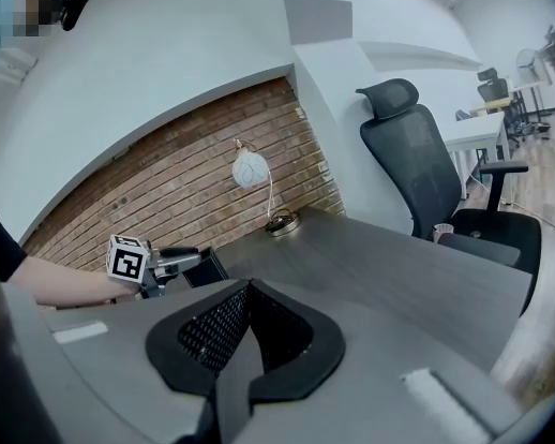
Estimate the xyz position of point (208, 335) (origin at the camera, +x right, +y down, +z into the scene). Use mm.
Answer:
(-33, 59, 70)

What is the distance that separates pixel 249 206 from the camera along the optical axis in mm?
773

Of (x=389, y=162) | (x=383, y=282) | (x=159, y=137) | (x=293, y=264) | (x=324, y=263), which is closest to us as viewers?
(x=383, y=282)

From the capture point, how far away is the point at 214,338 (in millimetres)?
75

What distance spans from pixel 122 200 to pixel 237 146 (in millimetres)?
682

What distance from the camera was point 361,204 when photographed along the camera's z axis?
0.740 m

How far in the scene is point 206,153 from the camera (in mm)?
673

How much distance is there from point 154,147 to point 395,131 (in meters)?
1.080

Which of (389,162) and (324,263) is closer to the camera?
(324,263)

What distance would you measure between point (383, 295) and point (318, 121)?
0.742 meters

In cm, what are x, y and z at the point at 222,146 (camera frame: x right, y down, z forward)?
(-25.8, -35.8, 68.3)

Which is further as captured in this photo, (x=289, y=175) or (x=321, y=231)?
(x=289, y=175)

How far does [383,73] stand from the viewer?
0.582 metres

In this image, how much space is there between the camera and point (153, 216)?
26.39 inches

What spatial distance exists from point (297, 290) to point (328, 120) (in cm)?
67.6

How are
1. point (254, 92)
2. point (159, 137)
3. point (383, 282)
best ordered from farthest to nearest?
point (254, 92) → point (159, 137) → point (383, 282)

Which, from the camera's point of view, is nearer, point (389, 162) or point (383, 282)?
point (383, 282)

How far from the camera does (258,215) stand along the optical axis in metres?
0.792

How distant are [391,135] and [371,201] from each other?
11.65 inches

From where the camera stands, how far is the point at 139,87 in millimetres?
405

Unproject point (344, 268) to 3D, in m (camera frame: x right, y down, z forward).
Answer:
(0.141, 0.099, 0.335)

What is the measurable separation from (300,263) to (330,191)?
556 mm

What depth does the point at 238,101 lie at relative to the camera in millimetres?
648
